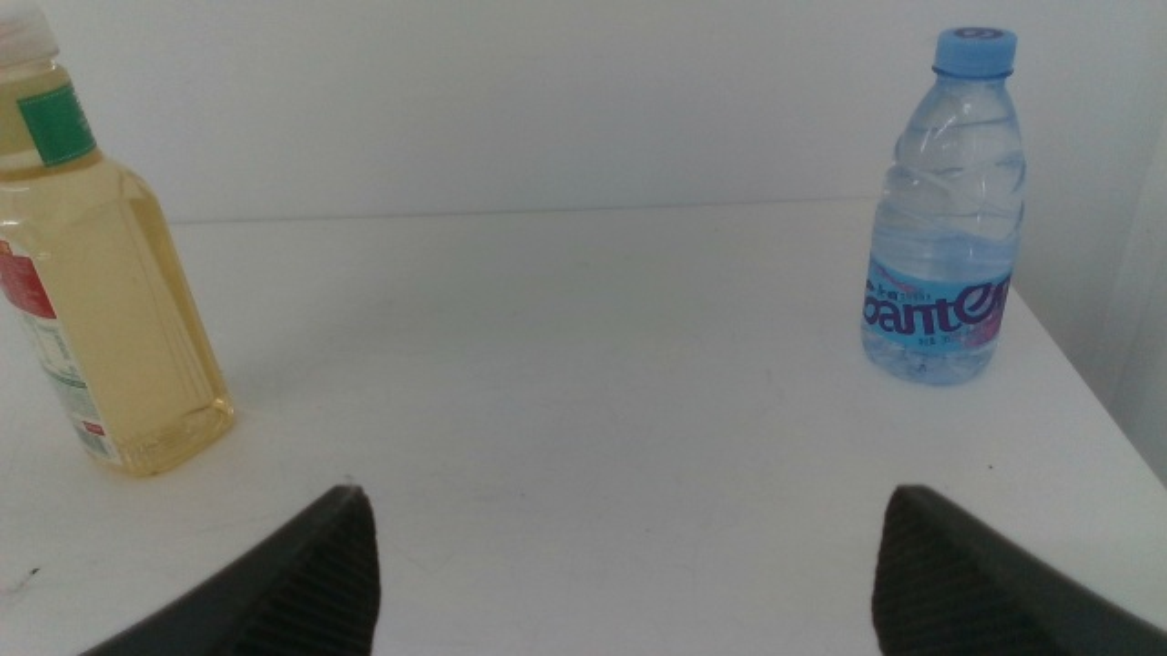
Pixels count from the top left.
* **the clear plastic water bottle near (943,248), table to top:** 16.6cm
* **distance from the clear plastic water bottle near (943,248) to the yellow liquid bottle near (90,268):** 36.2cm
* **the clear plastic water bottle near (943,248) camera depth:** 37.2cm
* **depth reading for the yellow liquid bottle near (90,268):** 33.4cm
